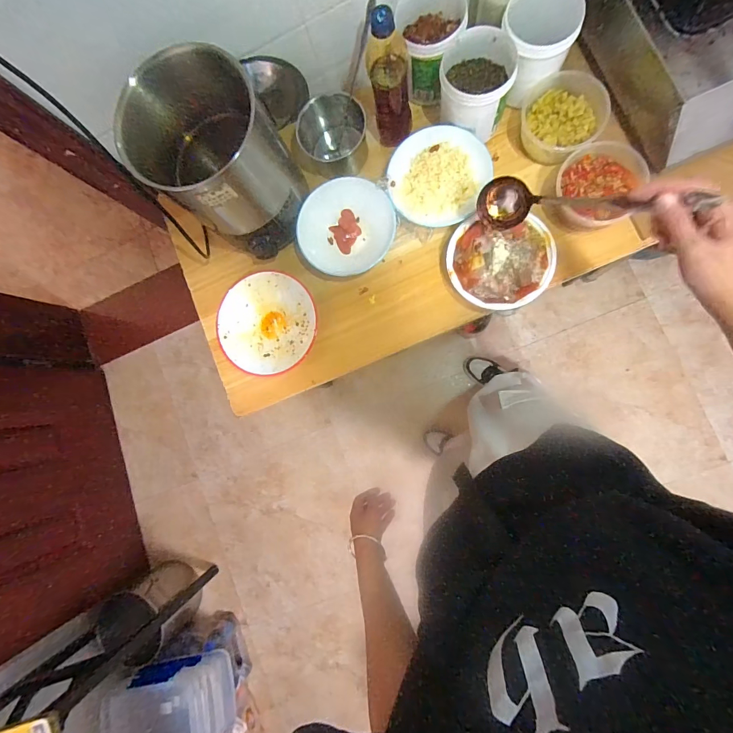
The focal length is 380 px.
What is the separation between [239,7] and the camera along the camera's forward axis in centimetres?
57.8

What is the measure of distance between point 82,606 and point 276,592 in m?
0.632

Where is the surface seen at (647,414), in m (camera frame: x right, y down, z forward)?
(0.954, 0.161, 1.282)

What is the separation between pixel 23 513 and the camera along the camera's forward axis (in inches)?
43.12

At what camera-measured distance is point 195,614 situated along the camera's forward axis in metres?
1.386

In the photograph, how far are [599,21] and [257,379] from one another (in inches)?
31.99

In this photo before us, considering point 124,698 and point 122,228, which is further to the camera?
point 122,228

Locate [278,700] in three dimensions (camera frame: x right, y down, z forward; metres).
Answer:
(-0.336, 1.269, 1.432)

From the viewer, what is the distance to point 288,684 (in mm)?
1458

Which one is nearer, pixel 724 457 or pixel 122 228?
pixel 724 457

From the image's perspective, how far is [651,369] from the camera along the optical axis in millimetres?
1287

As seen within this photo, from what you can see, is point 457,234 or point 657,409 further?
point 657,409

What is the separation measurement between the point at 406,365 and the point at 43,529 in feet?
4.184

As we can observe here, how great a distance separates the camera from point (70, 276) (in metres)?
1.672

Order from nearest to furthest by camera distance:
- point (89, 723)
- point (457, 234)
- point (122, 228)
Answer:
point (457, 234), point (89, 723), point (122, 228)

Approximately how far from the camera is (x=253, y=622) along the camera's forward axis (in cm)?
149.1

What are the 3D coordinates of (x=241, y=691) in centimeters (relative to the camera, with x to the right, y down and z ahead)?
(-44.4, 115.5, 134.0)

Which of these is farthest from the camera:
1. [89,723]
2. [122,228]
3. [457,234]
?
[122,228]

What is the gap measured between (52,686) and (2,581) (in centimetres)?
31.2

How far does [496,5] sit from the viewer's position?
0.598 metres

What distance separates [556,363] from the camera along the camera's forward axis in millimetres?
1335

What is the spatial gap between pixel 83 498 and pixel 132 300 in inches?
35.43

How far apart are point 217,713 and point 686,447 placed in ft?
5.700
